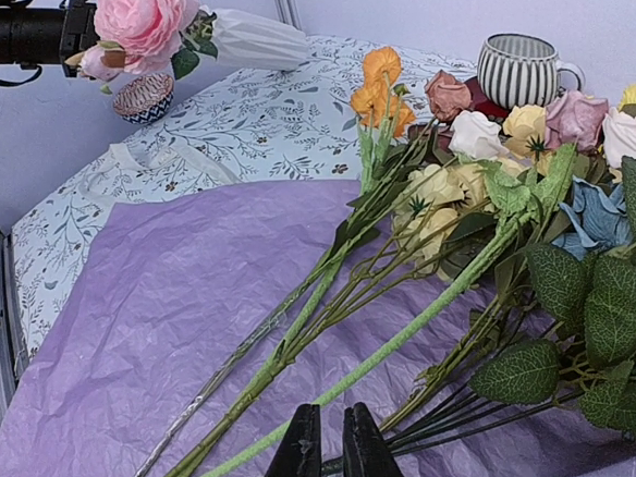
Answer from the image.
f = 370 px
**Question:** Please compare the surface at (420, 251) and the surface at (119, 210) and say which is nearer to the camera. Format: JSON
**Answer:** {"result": "surface at (420, 251)"}

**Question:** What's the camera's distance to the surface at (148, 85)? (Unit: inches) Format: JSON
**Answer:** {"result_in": 23.4}

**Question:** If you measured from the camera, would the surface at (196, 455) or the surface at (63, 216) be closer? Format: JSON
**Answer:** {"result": "surface at (196, 455)"}

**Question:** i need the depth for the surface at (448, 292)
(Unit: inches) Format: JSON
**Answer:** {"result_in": 8.4}

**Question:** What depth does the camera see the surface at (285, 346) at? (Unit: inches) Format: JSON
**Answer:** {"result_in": 9.6}

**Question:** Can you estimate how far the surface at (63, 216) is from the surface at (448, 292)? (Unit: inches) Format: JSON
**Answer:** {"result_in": 19.9}

